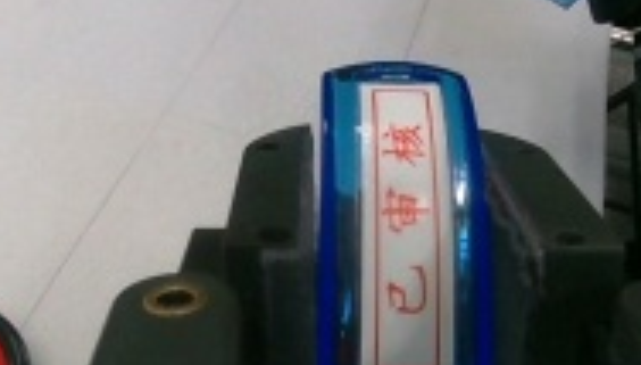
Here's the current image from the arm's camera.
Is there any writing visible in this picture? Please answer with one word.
Yes
From the viewpoint of this shot, is the blue stamp at pixel column 400, row 144 under 17cm away? Return a boolean.
True
How far apart are the surface at column 42, row 192 and the surface at column 42, row 141 in real space, point to point?
Straight line: 2.9cm.
The surface at column 557, row 257 or the surface at column 86, row 308: which one is nearer the camera?
I'd say the surface at column 557, row 257.
Determine the distance from the surface at column 86, row 308 to the blue stamp at pixel column 400, row 144.
roughly 20.0cm
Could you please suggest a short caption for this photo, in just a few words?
Glossy blue labelled object between dark parts
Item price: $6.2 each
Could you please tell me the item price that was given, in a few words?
$6.2 each
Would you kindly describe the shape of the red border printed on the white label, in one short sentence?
It is a long, narrow rectangle.
